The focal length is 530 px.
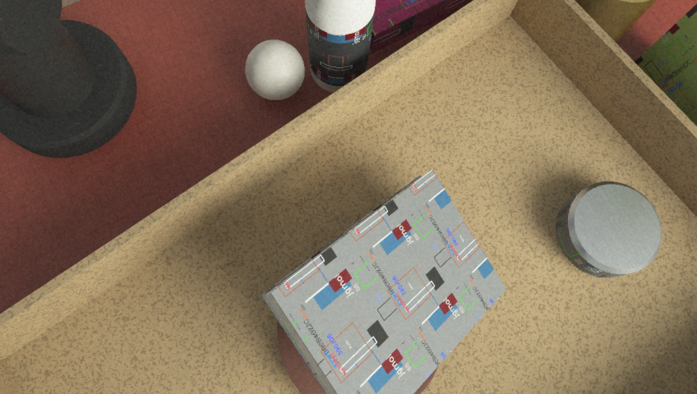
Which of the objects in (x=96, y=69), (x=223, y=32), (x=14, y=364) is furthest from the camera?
(x=223, y=32)

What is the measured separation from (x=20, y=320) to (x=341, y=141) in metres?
0.31

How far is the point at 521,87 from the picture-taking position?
54.6 cm

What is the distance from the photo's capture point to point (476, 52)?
55.5 centimetres

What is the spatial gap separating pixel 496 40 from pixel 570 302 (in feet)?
0.90

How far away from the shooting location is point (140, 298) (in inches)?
18.83

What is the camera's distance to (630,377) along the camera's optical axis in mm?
473

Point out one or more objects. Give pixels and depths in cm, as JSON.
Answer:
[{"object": "ball", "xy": [274, 70], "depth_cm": 48.7}, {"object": "can", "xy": [609, 230], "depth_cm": 47.2}]

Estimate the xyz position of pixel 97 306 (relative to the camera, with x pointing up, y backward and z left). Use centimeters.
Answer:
(-9.8, -47.5, 22.3)

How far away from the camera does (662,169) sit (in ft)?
1.69

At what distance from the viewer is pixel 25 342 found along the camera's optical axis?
1.512 feet

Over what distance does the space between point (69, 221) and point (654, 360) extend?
0.55 m

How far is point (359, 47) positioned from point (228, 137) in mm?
157

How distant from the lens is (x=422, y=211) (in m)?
0.45

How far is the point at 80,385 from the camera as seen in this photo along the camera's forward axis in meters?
0.46

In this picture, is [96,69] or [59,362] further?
[96,69]

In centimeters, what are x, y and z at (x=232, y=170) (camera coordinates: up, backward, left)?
(2.2, -43.7, 9.5)

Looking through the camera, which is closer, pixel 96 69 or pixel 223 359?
pixel 223 359
